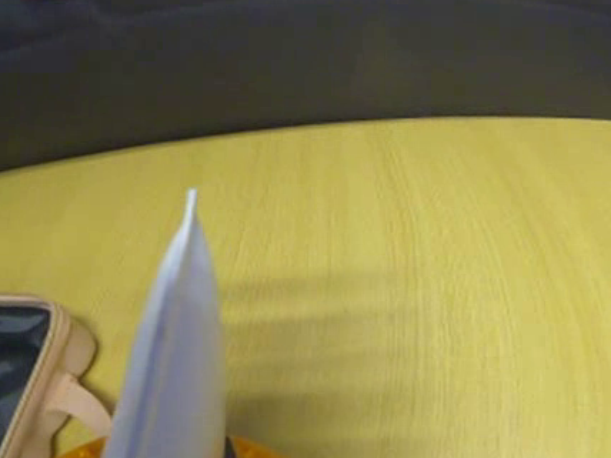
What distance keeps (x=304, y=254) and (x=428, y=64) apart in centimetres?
29.4

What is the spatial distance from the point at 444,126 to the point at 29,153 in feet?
1.85

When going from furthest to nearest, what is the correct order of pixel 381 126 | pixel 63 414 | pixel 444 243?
pixel 381 126 > pixel 444 243 > pixel 63 414

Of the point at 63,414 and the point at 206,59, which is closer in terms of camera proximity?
the point at 63,414

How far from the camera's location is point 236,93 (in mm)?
476

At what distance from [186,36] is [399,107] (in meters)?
0.26

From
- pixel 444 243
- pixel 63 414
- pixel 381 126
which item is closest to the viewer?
pixel 63 414

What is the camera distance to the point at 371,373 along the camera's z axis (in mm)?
283

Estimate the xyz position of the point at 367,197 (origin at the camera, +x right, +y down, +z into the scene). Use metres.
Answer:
(0.063, -0.036, 0.423)

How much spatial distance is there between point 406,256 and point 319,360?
13.0 cm

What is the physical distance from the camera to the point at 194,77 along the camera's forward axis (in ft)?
1.47

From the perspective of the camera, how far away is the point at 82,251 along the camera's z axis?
40.9 cm

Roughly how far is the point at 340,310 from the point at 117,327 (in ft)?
0.61

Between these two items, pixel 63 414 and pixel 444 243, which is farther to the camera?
pixel 444 243

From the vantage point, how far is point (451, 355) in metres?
0.29

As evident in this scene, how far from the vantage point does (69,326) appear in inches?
10.81

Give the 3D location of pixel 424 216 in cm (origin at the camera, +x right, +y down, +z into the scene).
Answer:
(11.6, -1.8, 39.8)

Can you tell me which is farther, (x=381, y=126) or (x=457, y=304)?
(x=381, y=126)

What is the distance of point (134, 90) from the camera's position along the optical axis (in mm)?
452

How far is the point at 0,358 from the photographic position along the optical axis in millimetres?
281

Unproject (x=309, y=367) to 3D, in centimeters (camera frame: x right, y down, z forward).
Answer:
(0.6, 10.8, 29.1)

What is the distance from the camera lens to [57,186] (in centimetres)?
51.8

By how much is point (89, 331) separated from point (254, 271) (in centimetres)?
15.6
